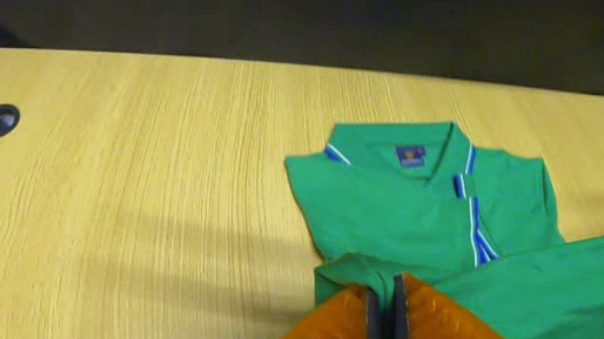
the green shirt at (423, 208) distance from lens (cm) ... 30.4
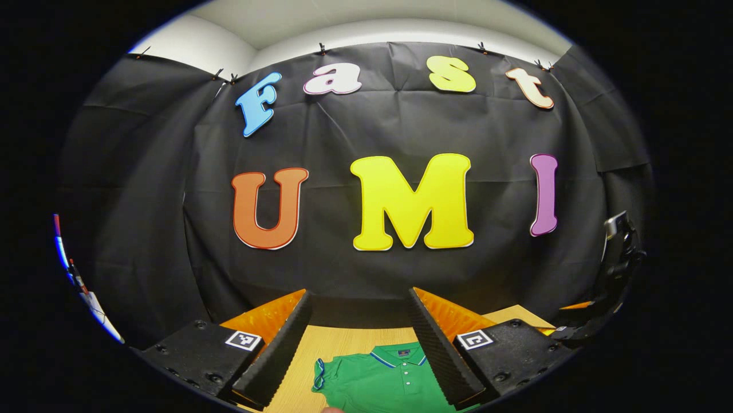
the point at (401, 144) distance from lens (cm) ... 45.3
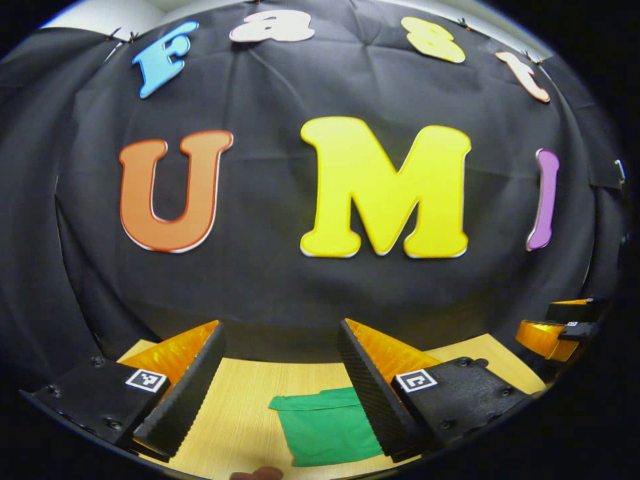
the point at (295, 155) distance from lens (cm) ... 29.5
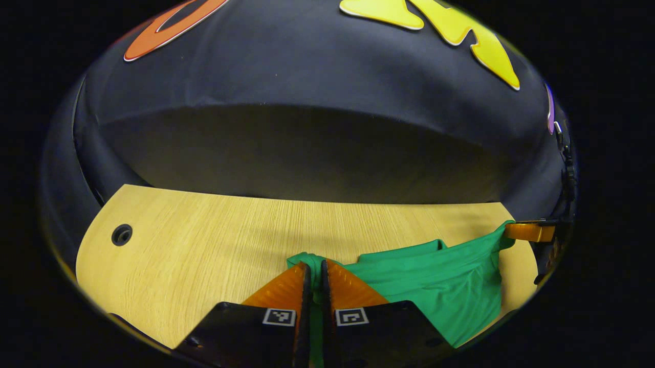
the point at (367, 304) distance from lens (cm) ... 6.2
